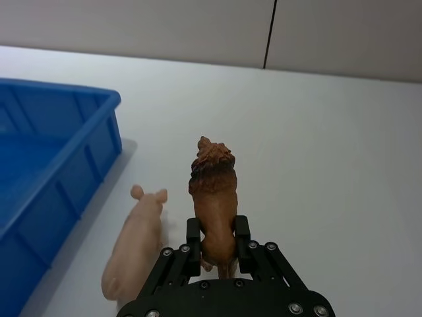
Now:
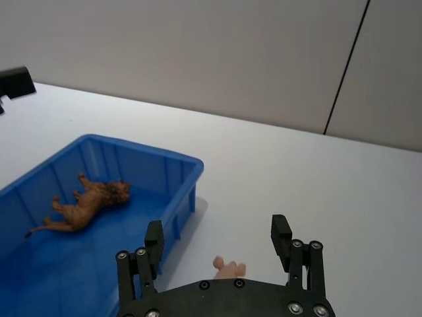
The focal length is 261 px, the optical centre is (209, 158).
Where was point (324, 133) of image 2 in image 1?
[264, 67]
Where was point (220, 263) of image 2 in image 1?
[139, 191]
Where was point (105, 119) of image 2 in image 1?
[14, 70]
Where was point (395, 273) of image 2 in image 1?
[328, 185]
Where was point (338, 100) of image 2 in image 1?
[273, 28]
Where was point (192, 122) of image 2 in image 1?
[121, 67]
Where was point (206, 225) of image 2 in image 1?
[134, 165]
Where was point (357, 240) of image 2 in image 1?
[294, 160]
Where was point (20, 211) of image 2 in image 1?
out of view
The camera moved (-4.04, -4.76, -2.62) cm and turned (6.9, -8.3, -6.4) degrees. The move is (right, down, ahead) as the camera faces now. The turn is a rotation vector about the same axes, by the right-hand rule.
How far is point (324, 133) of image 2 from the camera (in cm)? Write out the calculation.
Match in image 1: (264, 67)
Lens distortion: small
With the camera's turn undone = (264, 67) rotated by (-6.9, 8.3, 6.4) degrees = (311, 107)
Shift in y = 107 - 133 = -26 px
Pixels from centre = 107 - 158 = -51 px
Depth = (focal length * move down - pixels from centre * move ahead) / shift = (261 * (-4.76) - (-51) * (-2.62)) / (-26) = (-1242.36 - 133.62) / (-26) = -1375.98 / (-26) = 52.9 cm
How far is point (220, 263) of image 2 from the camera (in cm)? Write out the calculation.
Match in image 1: (139, 191)
Lens distortion: small
With the camera's turn undone = (139, 191) rotated by (-6.9, 8.3, 6.4) degrees = (172, 216)
Shift in x = 172 - 220 = -48 px
Pixels from centre = 172 - 209 = -37 px
Depth = (focal length * move right - pixels from centre * move ahead) / shift = (261 * (-4.04) - (-37) * (-2.62)) / (-48) = (-1054.44 - 96.94) / (-48) = -1151.38 / (-48) = 24.0 cm
